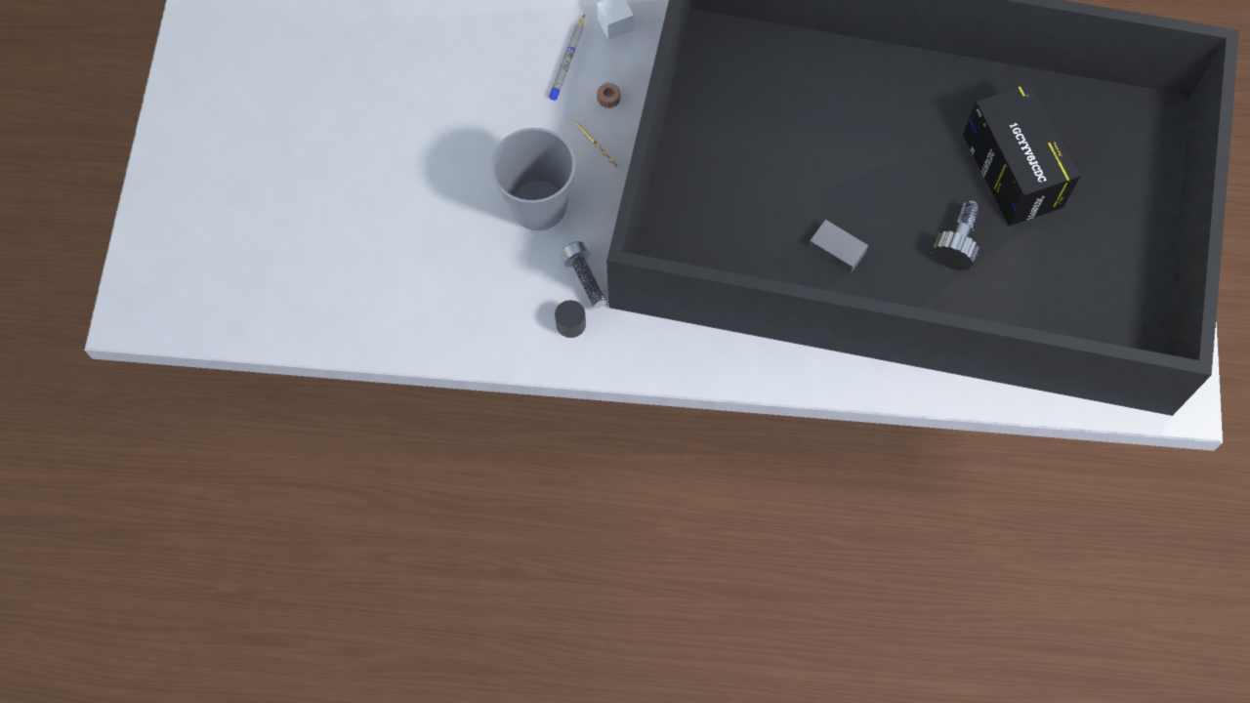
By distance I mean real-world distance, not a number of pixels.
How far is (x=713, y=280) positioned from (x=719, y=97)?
0.997ft

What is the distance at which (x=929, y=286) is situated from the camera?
1.679m

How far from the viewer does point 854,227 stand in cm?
170.5

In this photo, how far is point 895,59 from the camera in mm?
1783

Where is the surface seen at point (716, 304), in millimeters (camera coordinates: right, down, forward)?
(94, -49, 1607)

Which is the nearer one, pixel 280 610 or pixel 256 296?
pixel 256 296

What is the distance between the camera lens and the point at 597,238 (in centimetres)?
170.7

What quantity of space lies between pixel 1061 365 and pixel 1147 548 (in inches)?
37.85

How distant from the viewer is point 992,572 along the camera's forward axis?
7.858 feet

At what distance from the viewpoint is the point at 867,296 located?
1675 millimetres

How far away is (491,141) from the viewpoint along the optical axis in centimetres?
175.3

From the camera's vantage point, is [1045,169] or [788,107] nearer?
[1045,169]

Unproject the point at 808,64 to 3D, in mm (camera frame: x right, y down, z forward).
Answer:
(209, -327, 1782)

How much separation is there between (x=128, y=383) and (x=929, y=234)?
1412mm

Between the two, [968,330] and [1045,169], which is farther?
[1045,169]

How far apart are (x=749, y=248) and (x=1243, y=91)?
4.638 feet

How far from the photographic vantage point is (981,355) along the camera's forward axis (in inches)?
62.43
